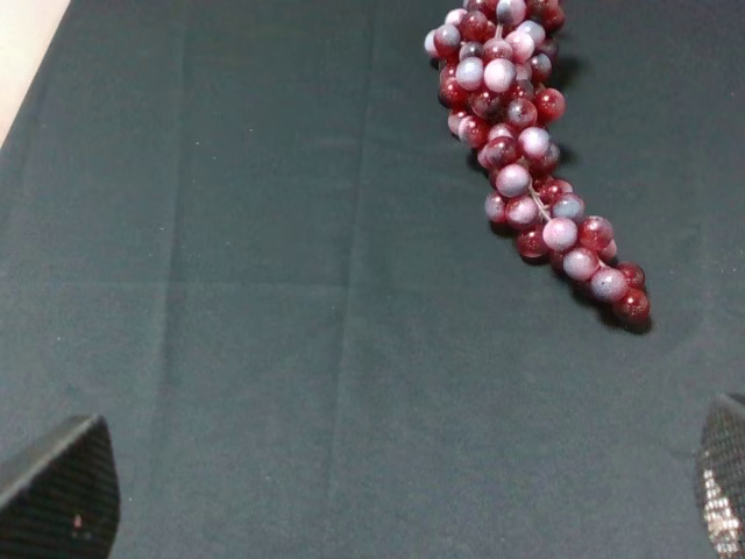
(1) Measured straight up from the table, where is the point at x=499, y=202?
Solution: Measured up from the table, the point at x=499, y=202 is at 0.025 metres.
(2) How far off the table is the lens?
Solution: The camera is 0.356 metres above the table.
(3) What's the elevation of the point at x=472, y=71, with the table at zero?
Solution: The point at x=472, y=71 is 0.059 metres above the table.
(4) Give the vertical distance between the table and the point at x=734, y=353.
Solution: Measured up from the table, the point at x=734, y=353 is at 0.000 metres.
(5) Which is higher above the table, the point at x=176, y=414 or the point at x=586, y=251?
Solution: Of the point at x=176, y=414 and the point at x=586, y=251, the point at x=586, y=251 is higher.
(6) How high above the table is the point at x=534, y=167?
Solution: The point at x=534, y=167 is 0.036 metres above the table.
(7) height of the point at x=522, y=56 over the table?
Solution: Relative to the table, the height of the point at x=522, y=56 is 0.055 metres.
